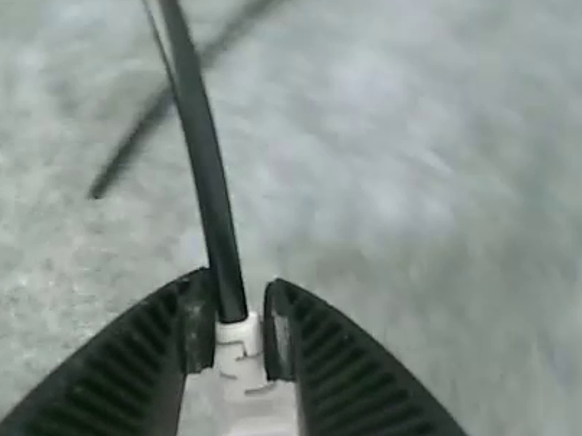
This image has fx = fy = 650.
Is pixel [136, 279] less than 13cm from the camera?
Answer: No
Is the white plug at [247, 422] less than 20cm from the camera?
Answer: Yes
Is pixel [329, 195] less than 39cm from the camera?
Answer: Yes
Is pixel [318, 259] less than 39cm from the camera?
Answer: Yes
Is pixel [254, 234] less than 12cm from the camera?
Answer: No
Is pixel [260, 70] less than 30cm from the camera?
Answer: Yes
